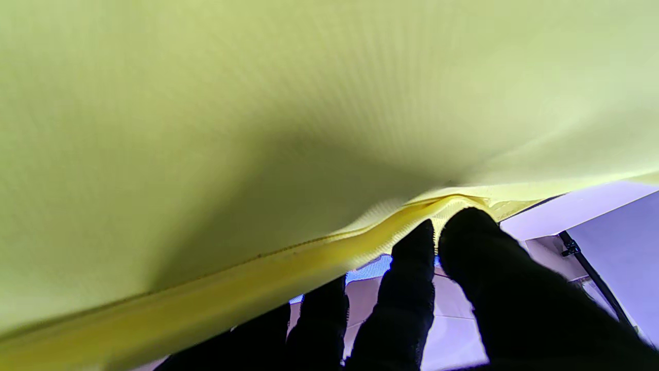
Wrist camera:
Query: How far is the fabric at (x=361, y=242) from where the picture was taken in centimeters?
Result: 9.4 centimetres
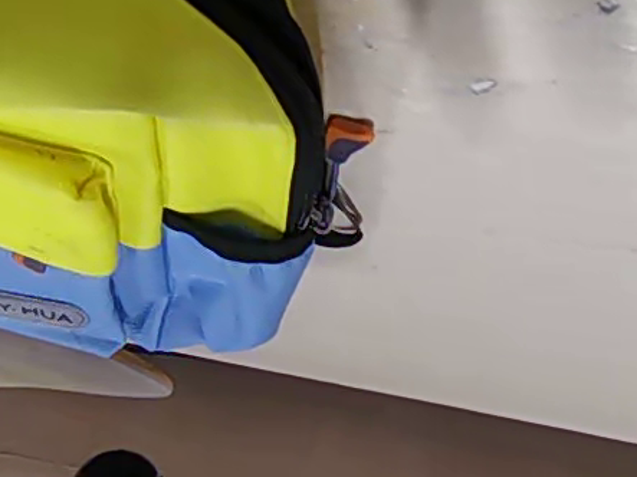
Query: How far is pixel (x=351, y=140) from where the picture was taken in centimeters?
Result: 27.8 centimetres
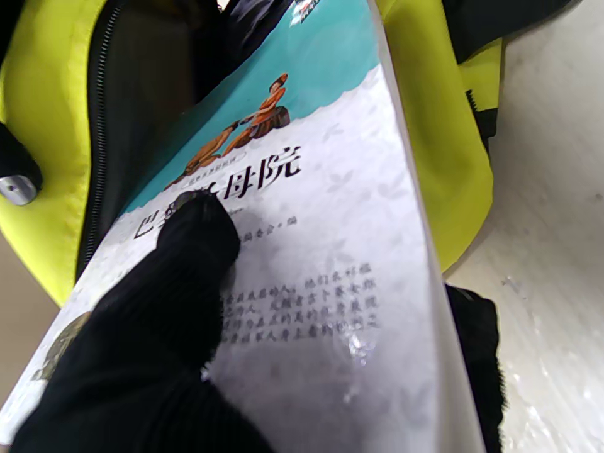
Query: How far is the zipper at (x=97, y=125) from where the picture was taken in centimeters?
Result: 15.7 centimetres
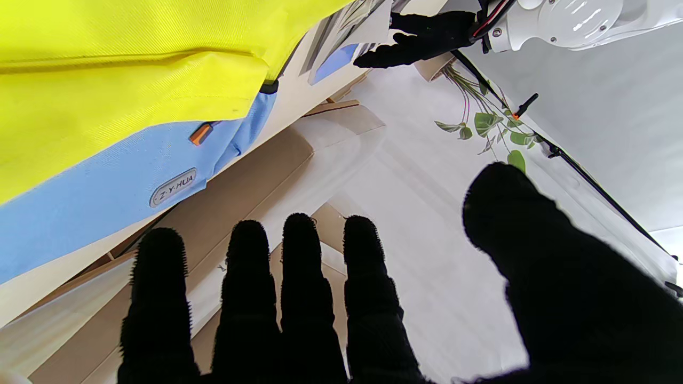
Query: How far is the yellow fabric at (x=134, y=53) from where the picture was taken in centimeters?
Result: 15.0 centimetres
